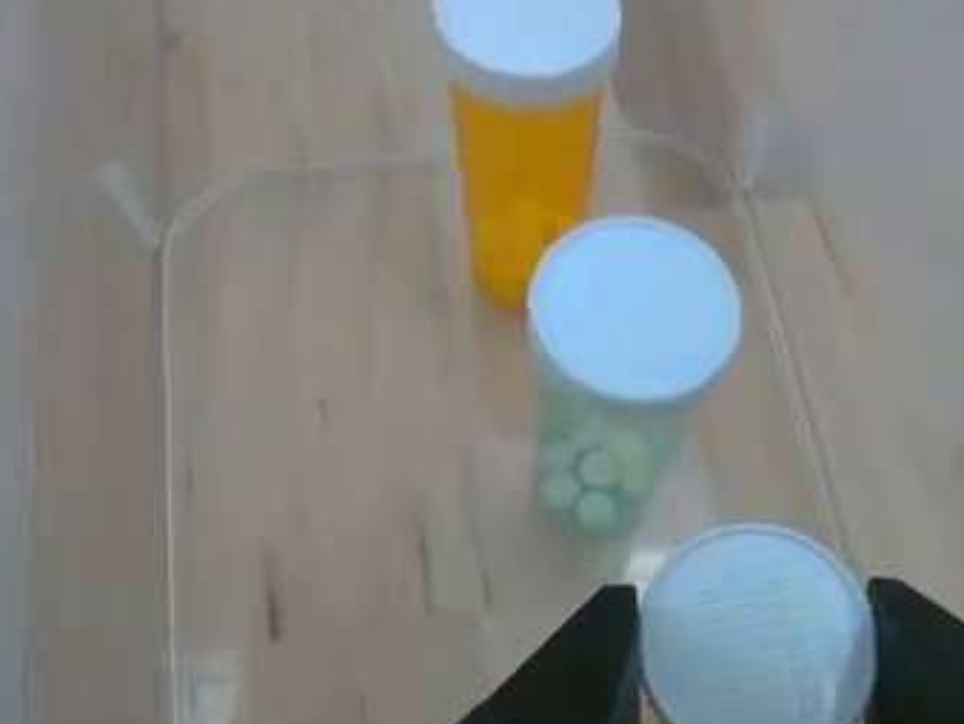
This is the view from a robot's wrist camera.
Operator: What's the actual width across the large white cap @ (637, 295)?
Robot: Approx. 2.5 cm
